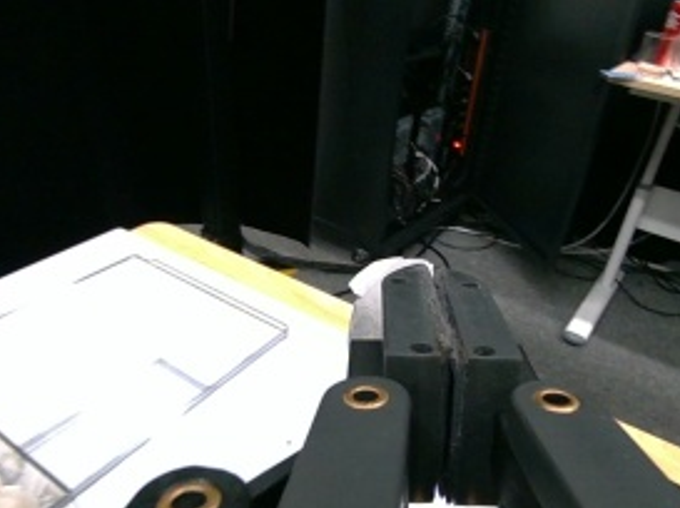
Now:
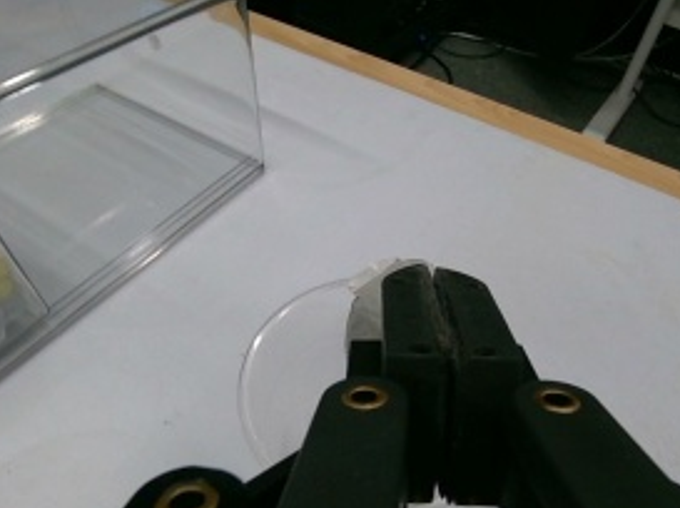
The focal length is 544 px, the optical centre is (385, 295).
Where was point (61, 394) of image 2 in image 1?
out of view
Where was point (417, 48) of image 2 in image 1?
[418, 242]
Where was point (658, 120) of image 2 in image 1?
[641, 308]
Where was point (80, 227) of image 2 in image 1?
out of view
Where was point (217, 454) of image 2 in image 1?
out of view
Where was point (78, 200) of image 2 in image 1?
out of view
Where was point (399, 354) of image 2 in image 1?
on the gripper
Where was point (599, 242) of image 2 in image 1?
out of view
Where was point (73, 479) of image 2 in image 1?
out of view
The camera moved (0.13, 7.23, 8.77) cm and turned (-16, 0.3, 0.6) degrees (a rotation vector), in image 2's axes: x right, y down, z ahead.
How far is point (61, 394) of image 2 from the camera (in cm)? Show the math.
In image 1: out of view, so can't triangulate
Depth by eye ≈ 23.0 cm
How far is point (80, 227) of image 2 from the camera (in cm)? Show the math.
In image 1: out of view, so can't triangulate
Depth by eye ≈ 23.3 cm
